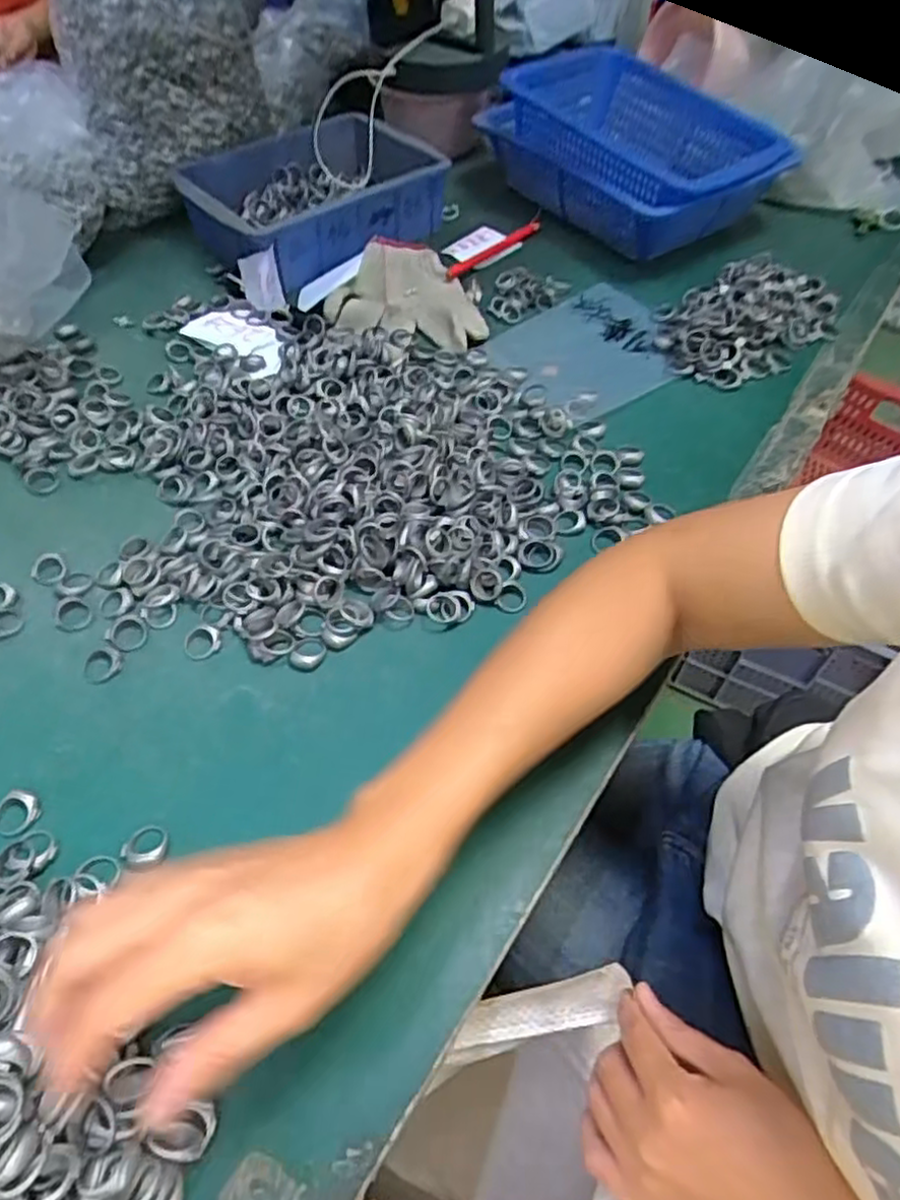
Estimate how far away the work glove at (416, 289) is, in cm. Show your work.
Opposite edges: (325, 300), (488, 334)
Physical size ~ 16.2 cm
Size in the image = sqrt((488 - 325)**2 + (334 - 300)**2) = 167 px
Focal length ~ 720 px
Distance from the camera = focal length * physical size / size in the image = 720 * 16.2 / 167 = 69.8 cm
